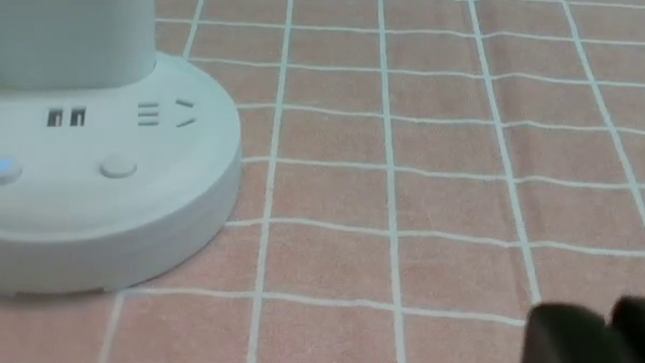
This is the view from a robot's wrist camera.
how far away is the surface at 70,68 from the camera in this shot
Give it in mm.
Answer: 377
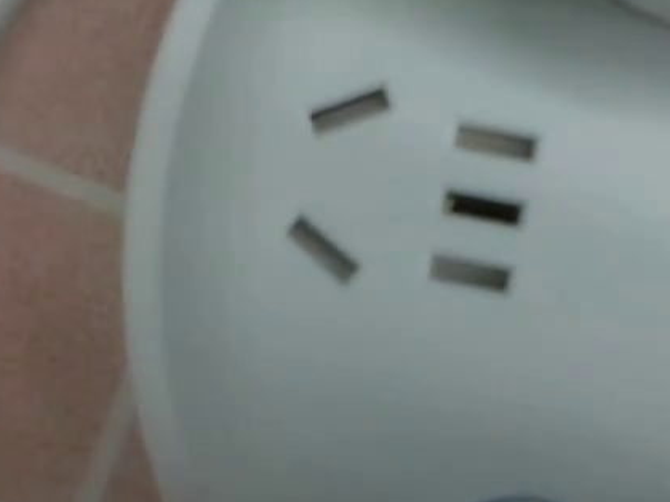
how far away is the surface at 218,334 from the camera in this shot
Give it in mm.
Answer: 142
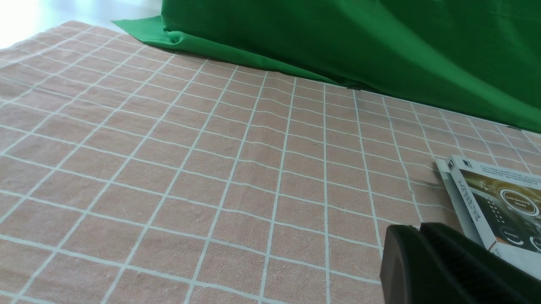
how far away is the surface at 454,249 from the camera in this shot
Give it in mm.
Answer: 101
